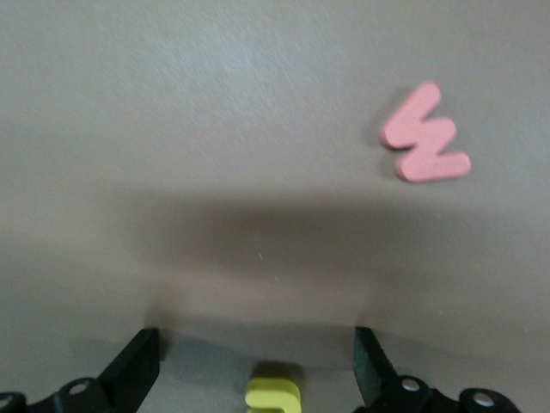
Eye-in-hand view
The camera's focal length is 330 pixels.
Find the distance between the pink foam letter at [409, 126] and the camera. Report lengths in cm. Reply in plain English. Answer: The image puts the pink foam letter at [409, 126] at a depth of 11.9 centimetres.
